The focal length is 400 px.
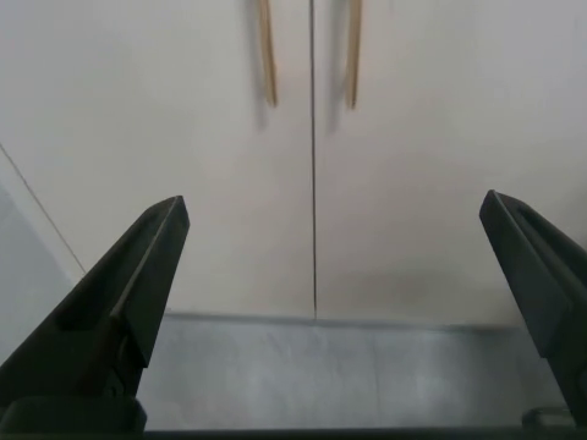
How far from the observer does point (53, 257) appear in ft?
2.06

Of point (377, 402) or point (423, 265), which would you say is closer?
point (423, 265)

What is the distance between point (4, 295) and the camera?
0.55m

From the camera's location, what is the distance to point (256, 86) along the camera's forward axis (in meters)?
0.40

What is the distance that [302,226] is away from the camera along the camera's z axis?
20.77 inches

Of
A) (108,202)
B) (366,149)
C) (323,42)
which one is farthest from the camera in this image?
(108,202)

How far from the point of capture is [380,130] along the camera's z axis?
419 millimetres

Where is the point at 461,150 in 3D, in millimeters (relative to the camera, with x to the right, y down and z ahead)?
(184, -76, 429)

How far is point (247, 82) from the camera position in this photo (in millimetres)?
395

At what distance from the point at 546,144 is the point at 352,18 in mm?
249

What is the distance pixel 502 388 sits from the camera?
0.69 m

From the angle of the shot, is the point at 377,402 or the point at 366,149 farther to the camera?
the point at 377,402

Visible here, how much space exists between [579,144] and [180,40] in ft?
1.38

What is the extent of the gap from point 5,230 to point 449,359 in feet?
2.42

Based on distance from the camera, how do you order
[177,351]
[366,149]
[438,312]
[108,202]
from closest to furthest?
[366,149]
[108,202]
[438,312]
[177,351]

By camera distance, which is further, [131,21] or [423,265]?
[423,265]

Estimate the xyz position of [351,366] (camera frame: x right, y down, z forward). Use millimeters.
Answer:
(107, 268, 726)

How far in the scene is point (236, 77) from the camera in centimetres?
39.3

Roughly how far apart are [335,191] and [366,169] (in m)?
0.05

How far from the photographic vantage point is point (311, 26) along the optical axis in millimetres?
353

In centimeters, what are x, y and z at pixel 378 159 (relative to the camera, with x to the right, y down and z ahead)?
(9.5, -6.8, 44.5)

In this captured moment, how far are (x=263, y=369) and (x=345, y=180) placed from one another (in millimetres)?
432

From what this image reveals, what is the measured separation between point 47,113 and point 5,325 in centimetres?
31.0
